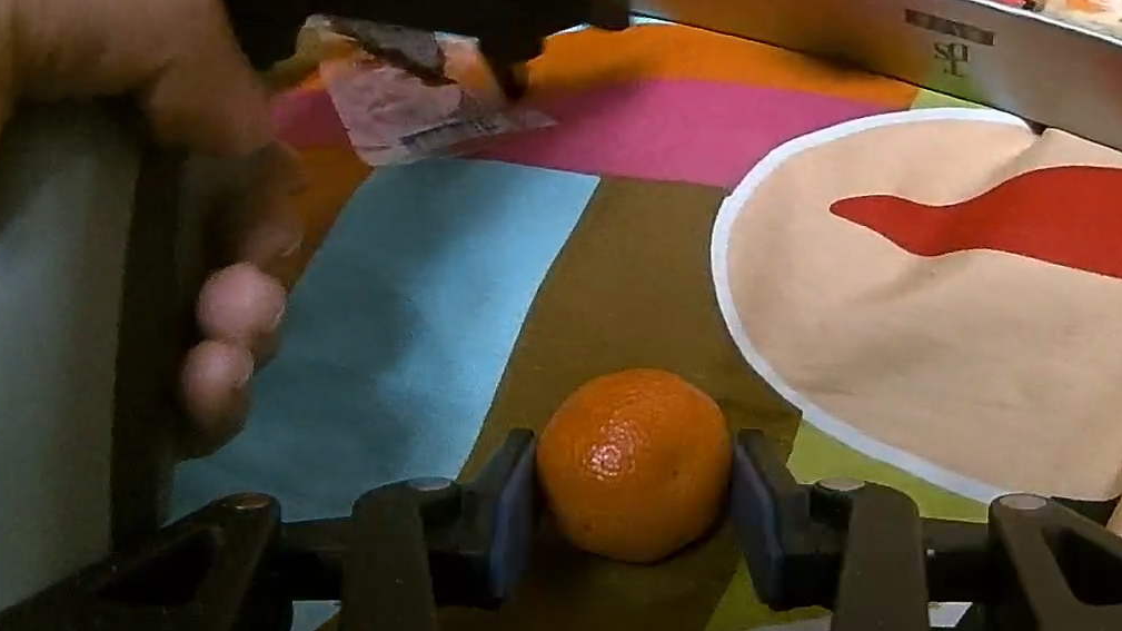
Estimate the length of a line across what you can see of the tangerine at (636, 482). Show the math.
Physical span ≈ 3.3 cm
Endpoints: (620, 372), (649, 562)
Span in the image = √((649 − 620)² + (562 − 372)²) = 192 px
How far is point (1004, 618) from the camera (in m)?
0.075
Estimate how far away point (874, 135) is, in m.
0.202
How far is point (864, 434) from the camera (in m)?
0.168
